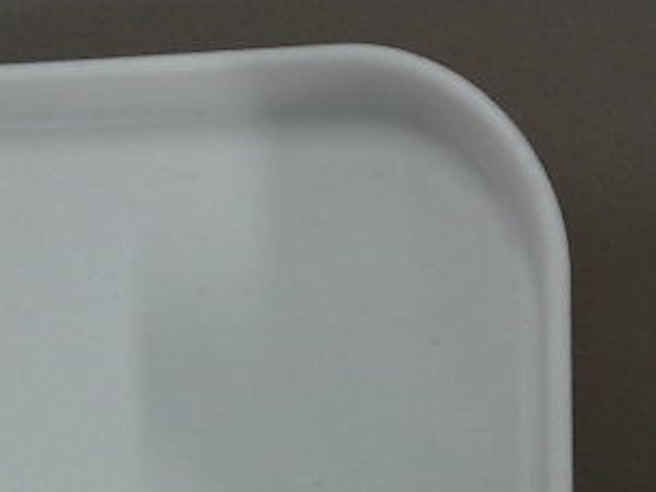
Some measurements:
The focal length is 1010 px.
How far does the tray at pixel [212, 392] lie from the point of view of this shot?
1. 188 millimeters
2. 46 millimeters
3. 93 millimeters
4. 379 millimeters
1
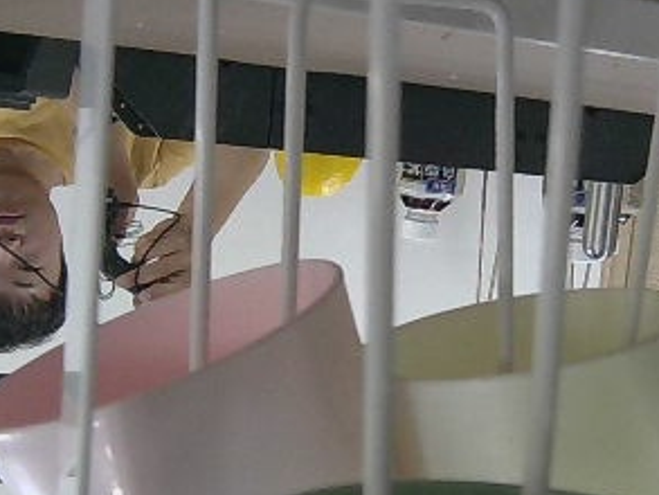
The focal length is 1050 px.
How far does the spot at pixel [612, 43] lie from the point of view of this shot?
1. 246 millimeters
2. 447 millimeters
1
